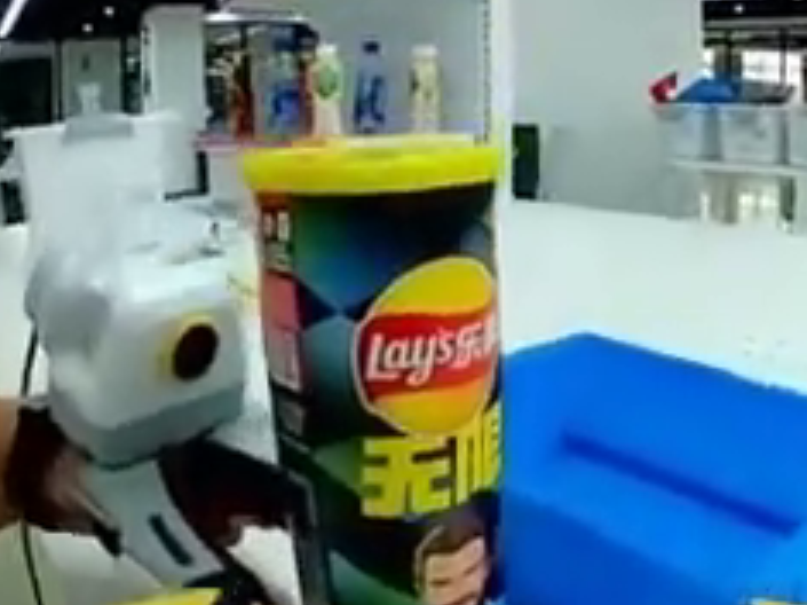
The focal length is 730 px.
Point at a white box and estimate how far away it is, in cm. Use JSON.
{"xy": [750, 128], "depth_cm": 267.6}
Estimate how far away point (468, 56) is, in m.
1.422
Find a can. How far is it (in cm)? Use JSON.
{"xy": [376, 232], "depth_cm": 16.4}
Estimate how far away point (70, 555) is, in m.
0.317
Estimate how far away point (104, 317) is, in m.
0.222
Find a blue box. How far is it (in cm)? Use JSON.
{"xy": [674, 489], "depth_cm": 39.2}
